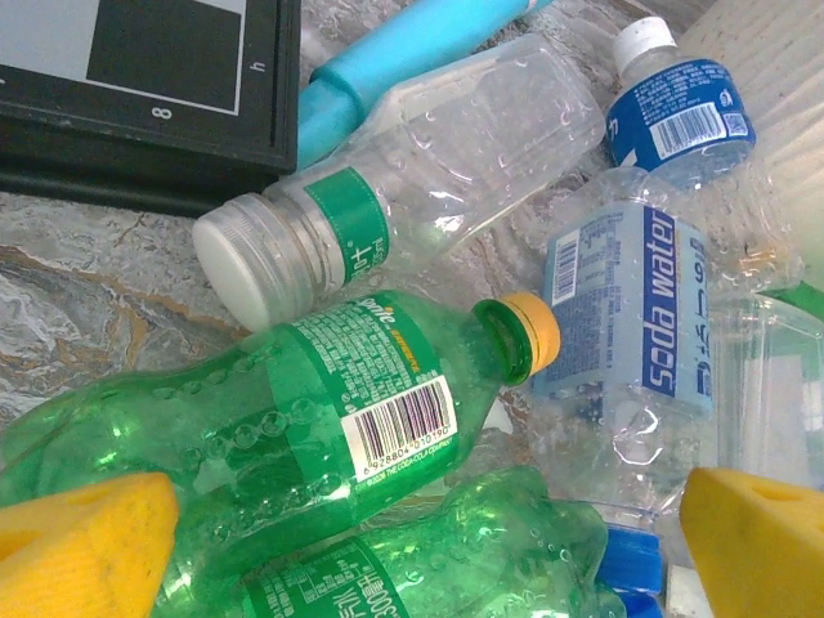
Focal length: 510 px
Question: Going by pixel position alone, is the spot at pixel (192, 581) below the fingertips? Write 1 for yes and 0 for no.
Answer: 1.

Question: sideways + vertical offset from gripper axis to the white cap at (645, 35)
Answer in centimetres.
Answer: Right: 12 cm, then up: 9 cm.

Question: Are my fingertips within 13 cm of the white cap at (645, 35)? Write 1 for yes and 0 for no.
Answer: 0

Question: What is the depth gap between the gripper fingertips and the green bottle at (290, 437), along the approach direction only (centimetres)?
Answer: Around 2 cm.

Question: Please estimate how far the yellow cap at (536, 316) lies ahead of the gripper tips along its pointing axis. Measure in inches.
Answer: Around 3 in.

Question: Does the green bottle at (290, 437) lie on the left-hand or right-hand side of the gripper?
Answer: Left.

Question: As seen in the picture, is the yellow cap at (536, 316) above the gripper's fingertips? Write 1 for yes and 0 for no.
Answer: 1.

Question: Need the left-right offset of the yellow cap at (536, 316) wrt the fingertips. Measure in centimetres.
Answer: Right: 4 cm.

